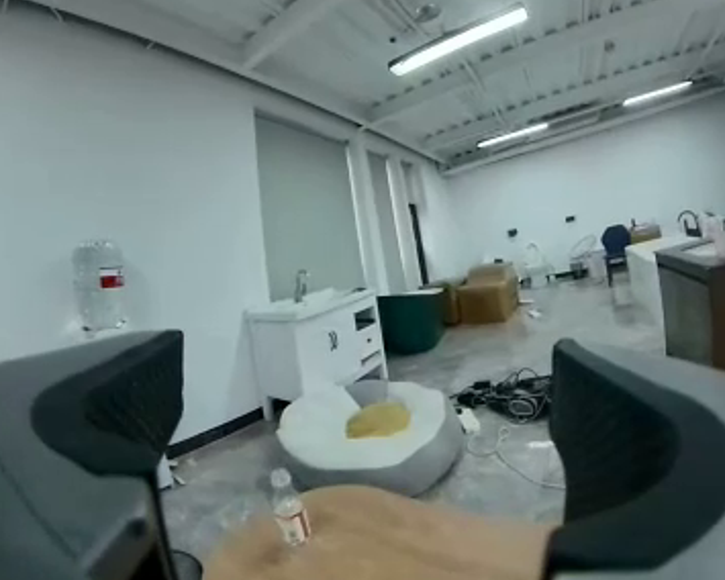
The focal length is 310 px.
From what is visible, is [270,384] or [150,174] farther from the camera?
[270,384]

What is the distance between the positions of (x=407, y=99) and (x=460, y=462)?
335.9cm

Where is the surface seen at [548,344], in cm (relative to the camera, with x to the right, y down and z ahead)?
(166.3, 57.0, 264.4)

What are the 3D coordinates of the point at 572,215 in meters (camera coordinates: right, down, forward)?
(3.445, -1.017, 4.333)

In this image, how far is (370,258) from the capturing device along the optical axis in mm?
3607

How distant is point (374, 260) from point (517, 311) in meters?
2.044

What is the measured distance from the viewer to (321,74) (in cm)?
239.3

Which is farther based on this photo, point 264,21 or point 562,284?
point 562,284

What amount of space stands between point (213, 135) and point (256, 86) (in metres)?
0.733

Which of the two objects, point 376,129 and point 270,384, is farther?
point 376,129

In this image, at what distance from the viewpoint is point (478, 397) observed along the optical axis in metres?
1.992

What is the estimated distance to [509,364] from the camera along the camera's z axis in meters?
2.466

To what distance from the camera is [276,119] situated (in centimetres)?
250.1

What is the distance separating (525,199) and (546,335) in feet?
9.279

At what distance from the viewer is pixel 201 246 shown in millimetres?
1875

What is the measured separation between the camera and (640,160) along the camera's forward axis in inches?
138.10

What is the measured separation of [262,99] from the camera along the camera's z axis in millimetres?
2249
